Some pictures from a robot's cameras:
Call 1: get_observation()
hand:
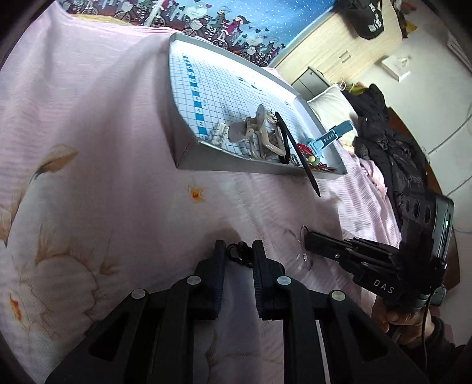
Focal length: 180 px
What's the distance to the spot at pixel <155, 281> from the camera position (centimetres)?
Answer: 9 centimeters
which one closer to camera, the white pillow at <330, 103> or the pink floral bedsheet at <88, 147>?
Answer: the pink floral bedsheet
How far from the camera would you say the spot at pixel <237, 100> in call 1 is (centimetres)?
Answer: 23 centimeters
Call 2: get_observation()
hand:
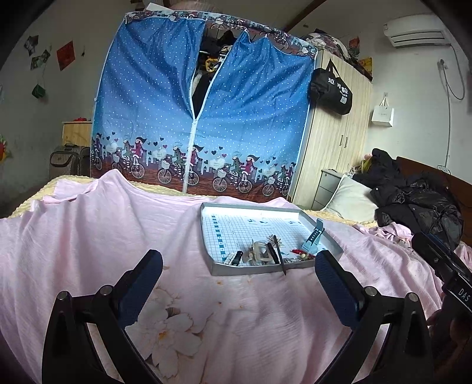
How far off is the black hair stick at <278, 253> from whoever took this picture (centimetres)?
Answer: 37 centimeters
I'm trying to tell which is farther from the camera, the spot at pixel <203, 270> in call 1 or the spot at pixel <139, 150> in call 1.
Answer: the spot at pixel <139, 150> in call 1
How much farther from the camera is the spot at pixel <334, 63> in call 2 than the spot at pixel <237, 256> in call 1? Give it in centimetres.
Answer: 91 centimeters
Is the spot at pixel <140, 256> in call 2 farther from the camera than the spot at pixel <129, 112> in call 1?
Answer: yes
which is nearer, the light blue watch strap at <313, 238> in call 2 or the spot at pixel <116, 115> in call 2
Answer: the light blue watch strap at <313, 238> in call 2
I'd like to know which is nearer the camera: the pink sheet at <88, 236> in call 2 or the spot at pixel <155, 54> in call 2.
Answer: the pink sheet at <88, 236> in call 2
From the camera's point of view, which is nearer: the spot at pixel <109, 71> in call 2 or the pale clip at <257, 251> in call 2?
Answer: the pale clip at <257, 251> in call 2
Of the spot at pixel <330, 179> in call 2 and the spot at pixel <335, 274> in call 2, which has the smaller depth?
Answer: the spot at pixel <335, 274> in call 2
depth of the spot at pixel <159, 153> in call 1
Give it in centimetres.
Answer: 13 centimeters
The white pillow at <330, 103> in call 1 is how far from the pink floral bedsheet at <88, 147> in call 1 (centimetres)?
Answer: 99 centimeters
